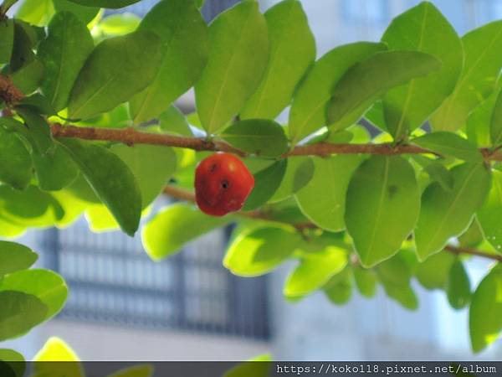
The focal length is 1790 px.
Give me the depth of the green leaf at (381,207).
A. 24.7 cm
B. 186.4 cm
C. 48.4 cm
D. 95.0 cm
C. 48.4 cm
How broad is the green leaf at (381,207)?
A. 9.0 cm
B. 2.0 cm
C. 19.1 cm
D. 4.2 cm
B. 2.0 cm
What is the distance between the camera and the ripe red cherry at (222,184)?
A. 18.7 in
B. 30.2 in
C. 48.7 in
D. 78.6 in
A. 18.7 in
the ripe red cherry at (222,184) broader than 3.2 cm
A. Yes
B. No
B. No
